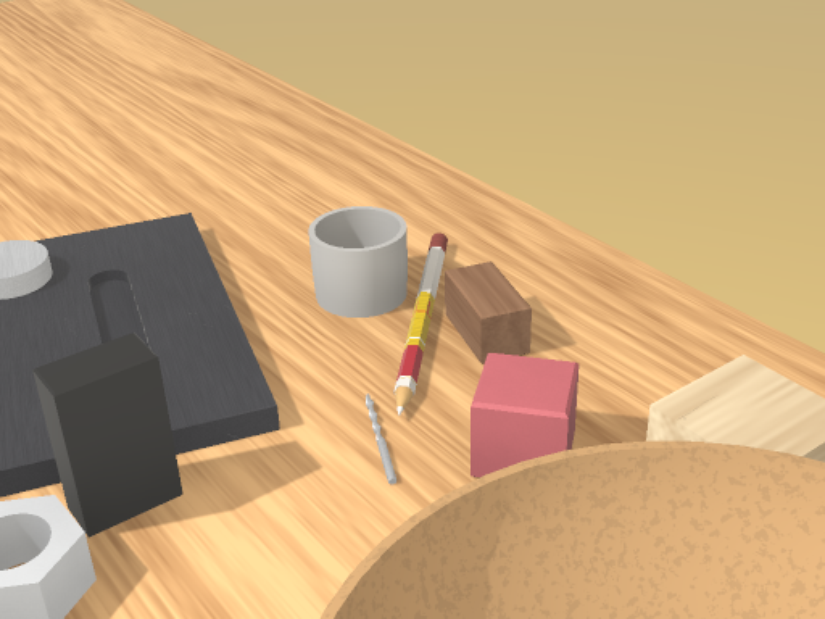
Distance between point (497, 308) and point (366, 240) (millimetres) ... 89 millimetres
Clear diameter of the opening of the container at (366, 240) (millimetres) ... 37 millimetres
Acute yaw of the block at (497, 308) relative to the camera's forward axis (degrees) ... 18 deg
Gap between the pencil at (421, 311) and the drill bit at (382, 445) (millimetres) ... 7 millimetres
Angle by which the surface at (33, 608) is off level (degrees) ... 90 deg
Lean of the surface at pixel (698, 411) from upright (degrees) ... 90 deg
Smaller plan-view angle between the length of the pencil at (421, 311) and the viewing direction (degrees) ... 8 deg
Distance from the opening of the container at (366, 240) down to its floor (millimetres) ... 30 millimetres
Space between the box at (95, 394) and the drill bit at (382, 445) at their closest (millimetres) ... 70 millimetres
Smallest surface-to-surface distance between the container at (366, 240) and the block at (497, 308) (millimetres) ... 21 millimetres
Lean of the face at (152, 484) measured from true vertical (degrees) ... 0 deg
